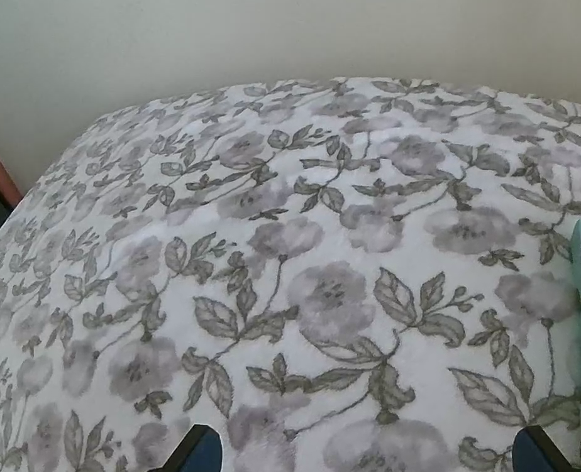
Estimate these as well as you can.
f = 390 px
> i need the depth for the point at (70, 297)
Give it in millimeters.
386 mm
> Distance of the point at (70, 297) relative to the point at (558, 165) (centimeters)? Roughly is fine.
54 cm
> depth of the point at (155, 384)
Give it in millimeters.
277 mm
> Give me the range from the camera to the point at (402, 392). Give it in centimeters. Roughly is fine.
22 cm
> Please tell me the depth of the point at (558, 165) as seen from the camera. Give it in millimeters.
322 mm
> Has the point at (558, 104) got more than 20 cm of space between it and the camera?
yes
